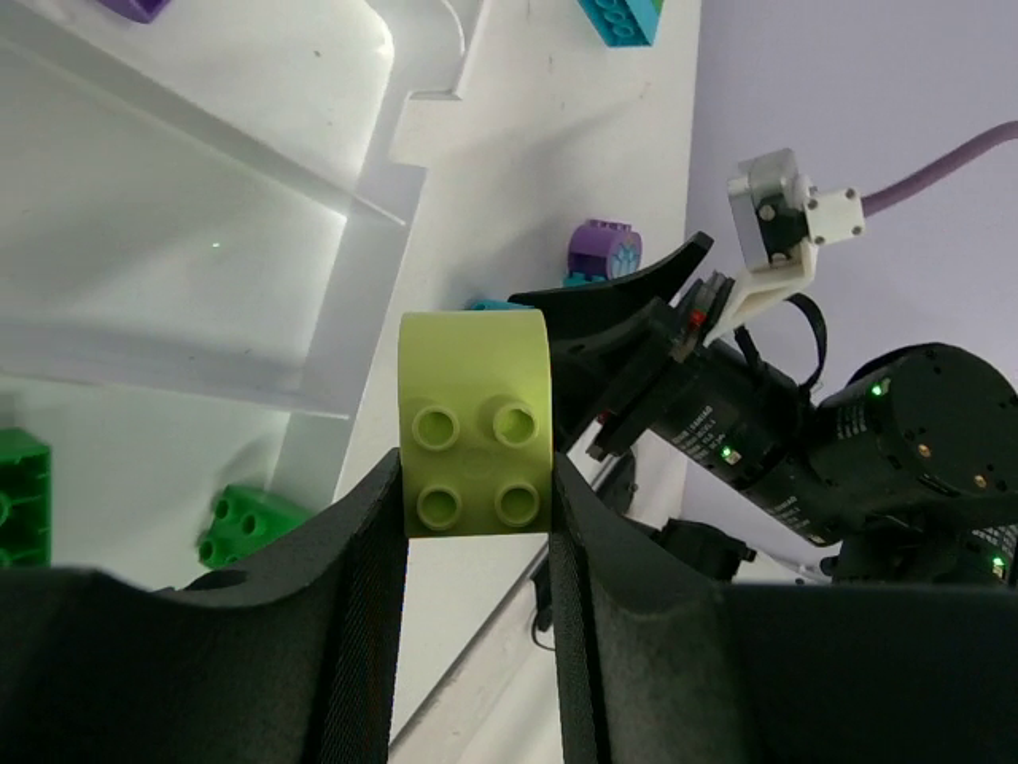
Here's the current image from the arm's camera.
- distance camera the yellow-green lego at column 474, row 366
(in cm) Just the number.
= 13.1
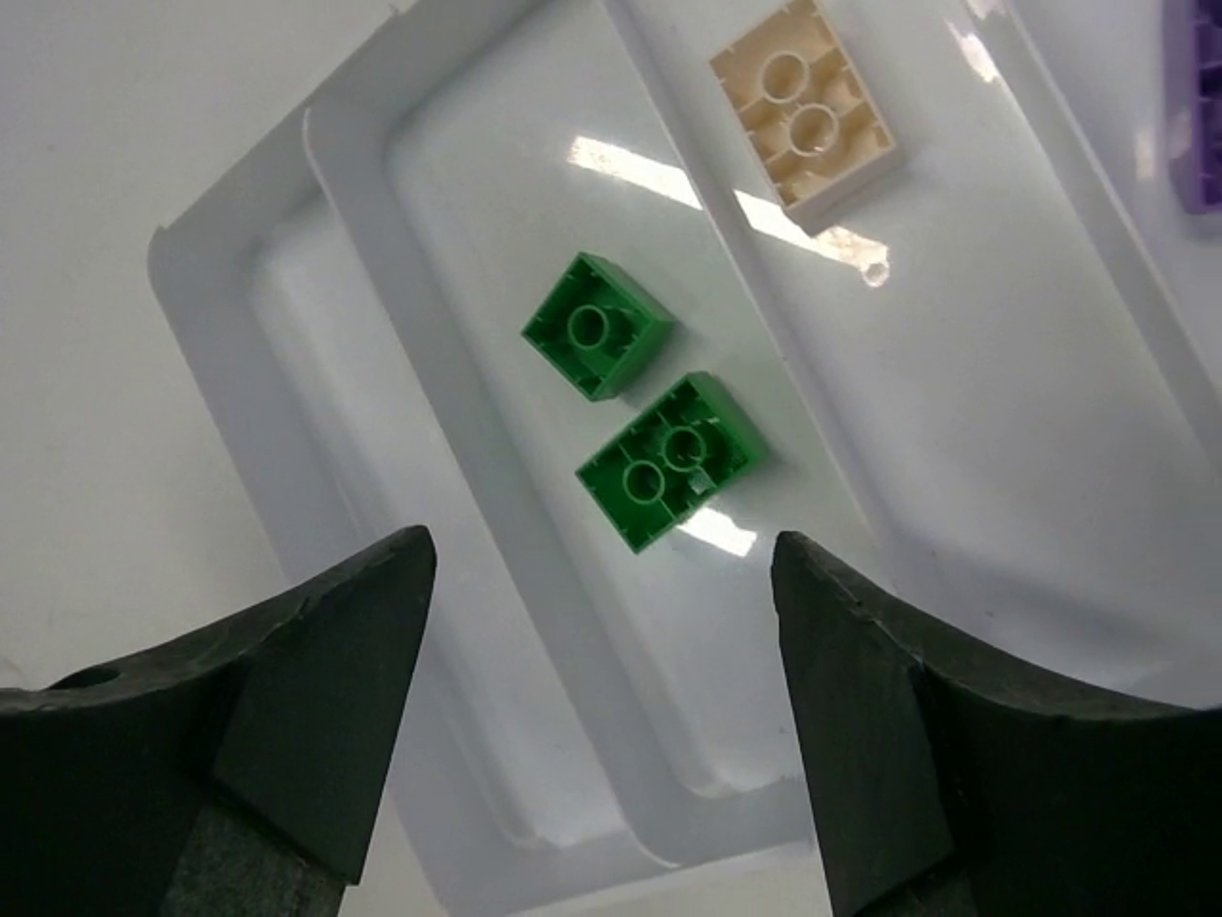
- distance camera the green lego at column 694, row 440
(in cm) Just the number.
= 22.0
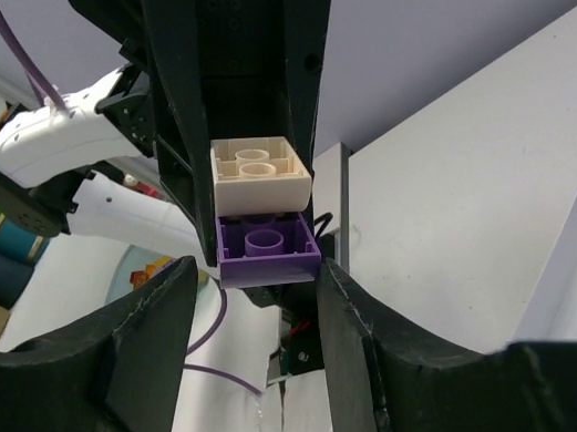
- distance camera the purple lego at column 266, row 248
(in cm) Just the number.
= 13.9
